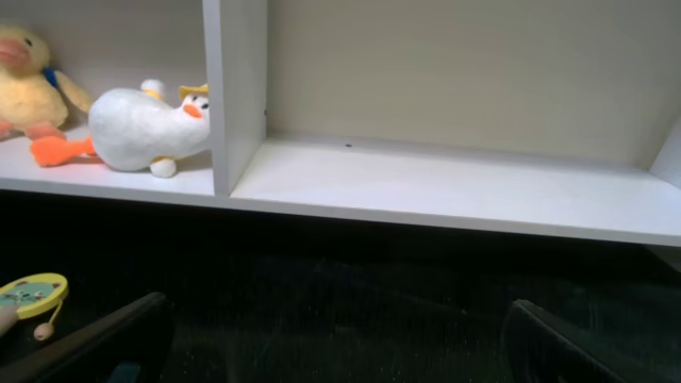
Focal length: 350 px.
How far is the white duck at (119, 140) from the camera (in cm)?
31.9
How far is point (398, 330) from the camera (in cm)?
30.8
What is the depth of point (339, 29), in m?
0.422
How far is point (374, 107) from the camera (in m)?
0.467
